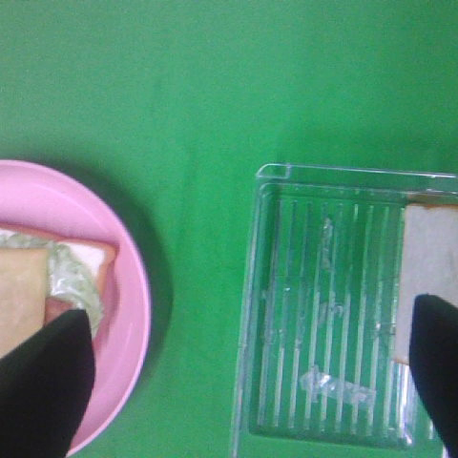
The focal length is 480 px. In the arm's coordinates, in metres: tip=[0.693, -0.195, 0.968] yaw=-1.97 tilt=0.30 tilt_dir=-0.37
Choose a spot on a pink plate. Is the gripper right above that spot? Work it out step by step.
Pink plate: pixel (22, 193)
Spot straight below the gripper: (239, 233)
Error right in the picture ≈ -0.156 m
Error up in the picture ≈ 0.028 m
Picture right, in the arm's axes = (cos(yaw), sin(yaw)) = (cos(-1.97), sin(-1.97)) = (-0.389, -0.921)
Picture up, in the arm's axes = (-sin(yaw), cos(yaw)) = (0.921, -0.389)
Move = error right × picture right + error up × picture up = -0.156 × (-0.389, -0.921) + 0.028 × (0.921, -0.389) = (0.086, 0.133) m
Target = tip + move = (0.693, -0.195) + (0.086, 0.133) = (0.779, -0.062) m
Length of the move = √(0.086² + 0.133²) = 0.158 m
Lined up (within 0.02 m)? 0.158 ≥ 0.02, so no
